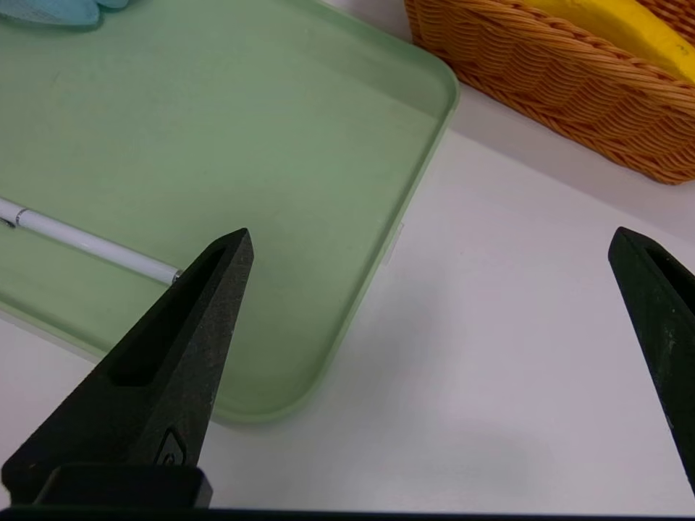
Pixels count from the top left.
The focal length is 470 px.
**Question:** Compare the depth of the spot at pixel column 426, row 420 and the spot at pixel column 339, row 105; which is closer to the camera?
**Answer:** spot at pixel column 426, row 420

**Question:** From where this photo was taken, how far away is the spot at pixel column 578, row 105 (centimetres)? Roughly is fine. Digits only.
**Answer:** 29

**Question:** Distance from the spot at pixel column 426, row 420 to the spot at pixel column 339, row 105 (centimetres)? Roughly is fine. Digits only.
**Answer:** 20

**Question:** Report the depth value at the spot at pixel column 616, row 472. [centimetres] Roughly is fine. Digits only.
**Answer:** 23

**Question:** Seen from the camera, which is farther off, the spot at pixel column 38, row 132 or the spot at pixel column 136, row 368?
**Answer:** spot at pixel column 38, row 132

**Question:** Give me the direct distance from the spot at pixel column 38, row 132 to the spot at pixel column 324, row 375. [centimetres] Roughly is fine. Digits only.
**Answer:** 21

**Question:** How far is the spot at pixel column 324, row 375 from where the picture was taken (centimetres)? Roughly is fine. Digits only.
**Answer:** 23

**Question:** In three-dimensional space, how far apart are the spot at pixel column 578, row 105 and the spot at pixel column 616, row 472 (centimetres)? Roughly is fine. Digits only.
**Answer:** 22

